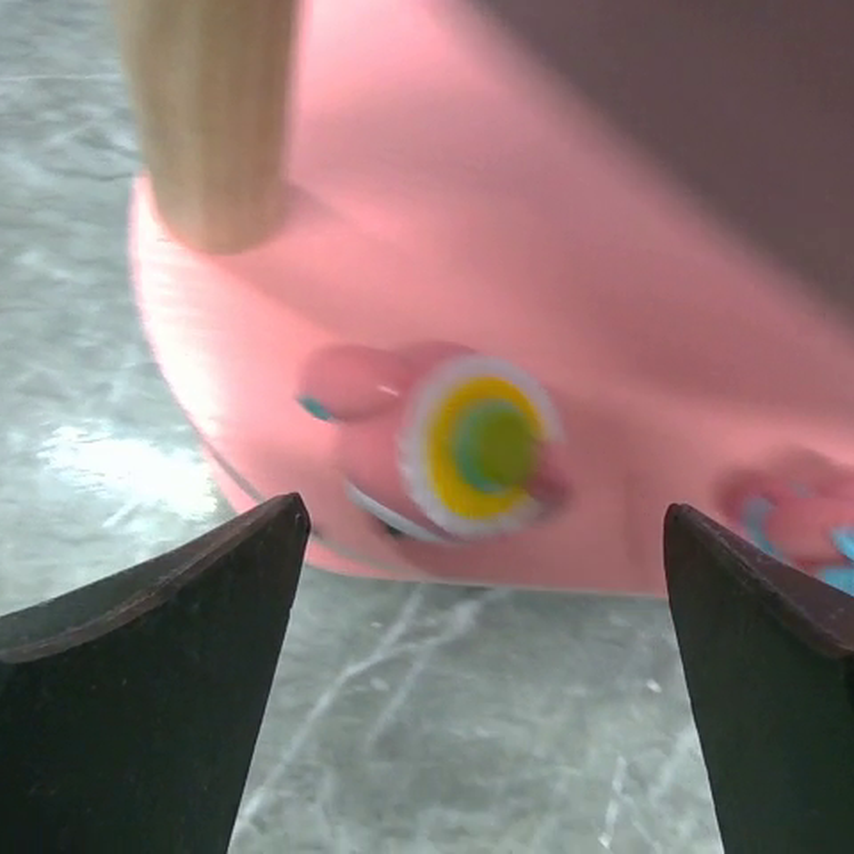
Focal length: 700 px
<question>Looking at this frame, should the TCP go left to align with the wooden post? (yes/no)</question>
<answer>Yes.</answer>
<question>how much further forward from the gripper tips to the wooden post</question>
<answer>34 millimetres.</answer>
